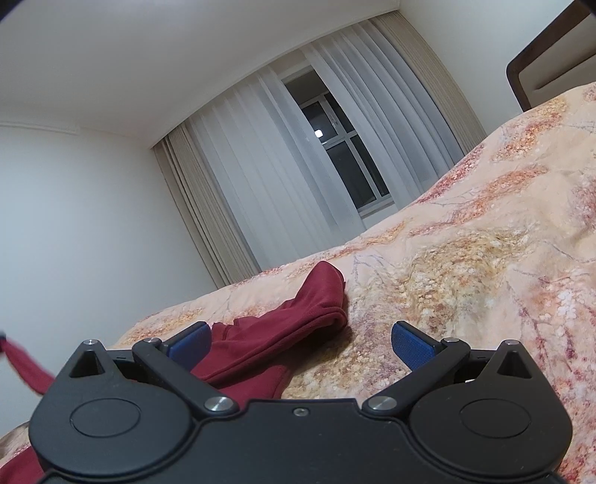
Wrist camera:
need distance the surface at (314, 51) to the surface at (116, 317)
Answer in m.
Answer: 3.05 meters
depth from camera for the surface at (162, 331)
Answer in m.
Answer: 0.63 meters
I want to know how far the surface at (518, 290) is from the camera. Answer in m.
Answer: 0.14 meters
